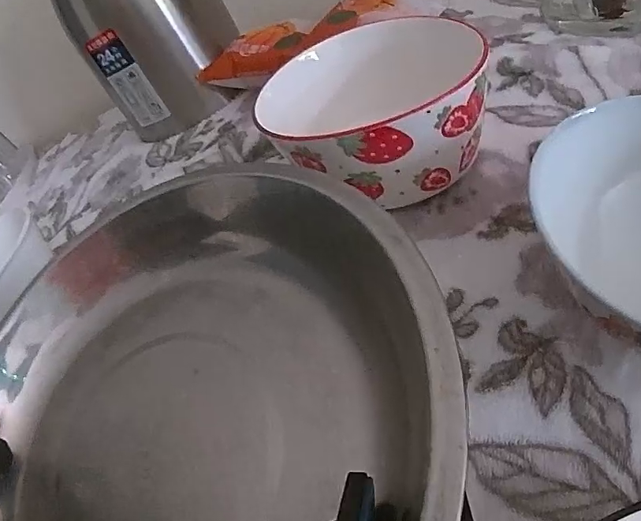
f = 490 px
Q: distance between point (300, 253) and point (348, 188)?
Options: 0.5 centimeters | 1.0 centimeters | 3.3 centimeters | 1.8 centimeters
3.3 centimeters

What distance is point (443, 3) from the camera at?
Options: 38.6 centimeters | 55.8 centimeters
38.6 centimeters

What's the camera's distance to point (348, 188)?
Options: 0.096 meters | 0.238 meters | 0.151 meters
0.151 meters

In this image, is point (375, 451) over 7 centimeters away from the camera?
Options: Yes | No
Yes

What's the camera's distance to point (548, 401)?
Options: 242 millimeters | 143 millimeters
143 millimeters

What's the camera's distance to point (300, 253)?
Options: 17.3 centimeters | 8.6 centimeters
17.3 centimeters

